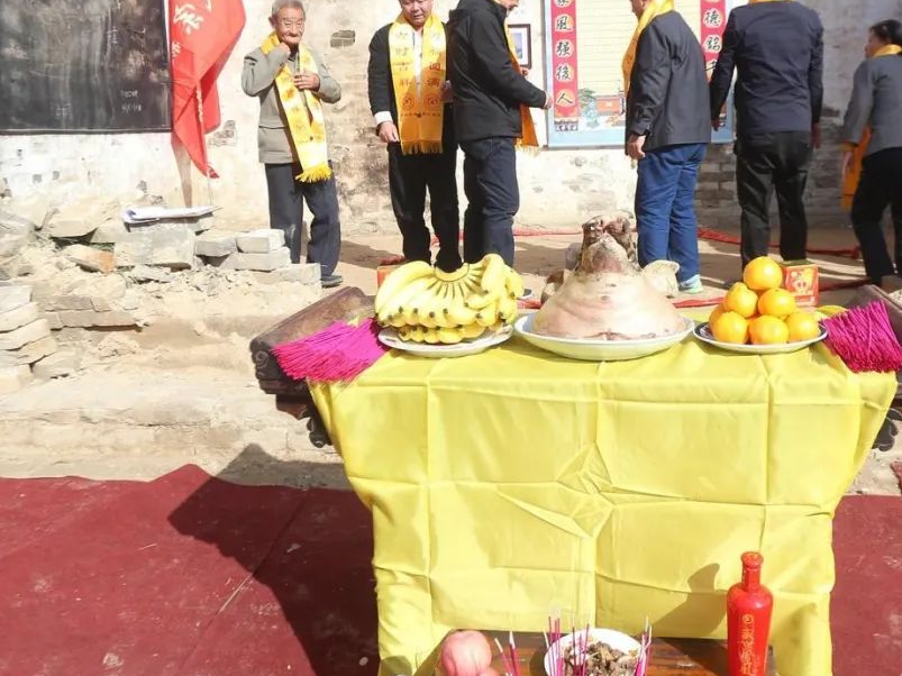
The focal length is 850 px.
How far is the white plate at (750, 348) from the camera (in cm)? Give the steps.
Endpoints: (695, 338), (818, 345)
True span ≈ 29.8 cm
Apparent span = √((818 − 695)² + (345 − 338)²) = 123 px
Depth = focal length × true span ÷ apparent span = 850 × 29.8 ÷ 123 = 205.9 cm
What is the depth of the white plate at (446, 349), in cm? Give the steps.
Endpoints: (380, 345), (510, 338)
True span ≈ 32.7 cm
Apparent span = √((510 − 380)² + (345 − 338)²) = 130 px
Depth = focal length × true span ÷ apparent span = 850 × 32.7 ÷ 130 = 213.8 cm
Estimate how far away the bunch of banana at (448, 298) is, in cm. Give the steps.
Endpoints: (373, 309), (522, 296)
True span ≈ 39.3 cm
Apparent span = √((522 − 373)² + (309 − 296)²) = 150 px
Depth = focal length × true span ÷ apparent span = 850 × 39.3 ÷ 150 = 222.7 cm
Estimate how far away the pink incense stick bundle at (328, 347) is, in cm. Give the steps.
Endpoints: (282, 373), (379, 337)
True span ≈ 25.4 cm
Apparent span = √((379 − 282)² + (373 − 337)²) = 103 px
Depth = focal length × true span ÷ apparent span = 850 × 25.4 ÷ 103 = 209.6 cm
